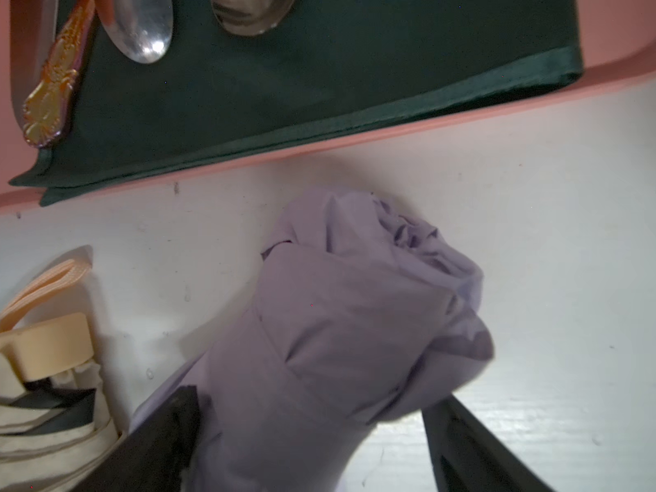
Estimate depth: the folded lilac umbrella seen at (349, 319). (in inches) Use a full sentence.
The depth of the folded lilac umbrella seen at (349, 319) is 2.9 inches.

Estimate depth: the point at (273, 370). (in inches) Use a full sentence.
The depth of the point at (273, 370) is 3.1 inches.

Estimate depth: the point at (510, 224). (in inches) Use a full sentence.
The depth of the point at (510, 224) is 4.8 inches.

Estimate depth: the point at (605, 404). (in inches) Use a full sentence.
The depth of the point at (605, 404) is 4.8 inches.

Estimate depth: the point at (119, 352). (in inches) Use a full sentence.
The depth of the point at (119, 352) is 5.6 inches.

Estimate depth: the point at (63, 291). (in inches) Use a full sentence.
The depth of the point at (63, 291) is 5.6 inches.

